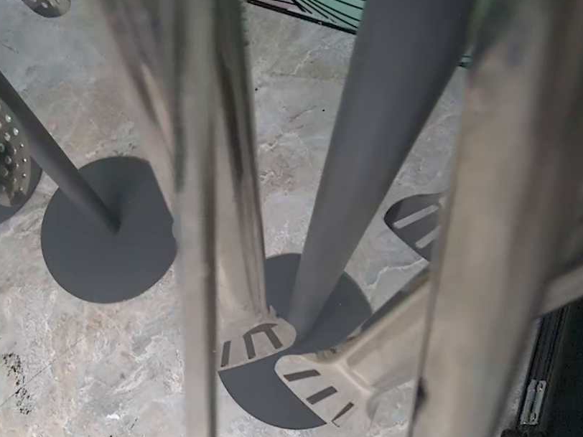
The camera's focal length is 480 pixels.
Prompt: How far away does the spot at (109, 353) sit from the point where this was shot? Use centimeters. Format: JSON
Response: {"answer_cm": 40.7}

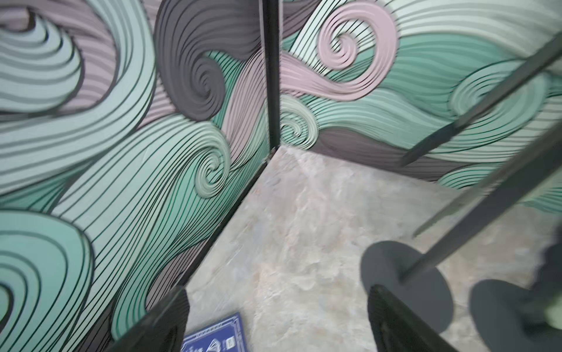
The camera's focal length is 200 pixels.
Prompt: How far away does the spot at (360, 240) sit from the point where this was shot? Use centimeters. Format: JSON
Response: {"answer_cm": 39.0}

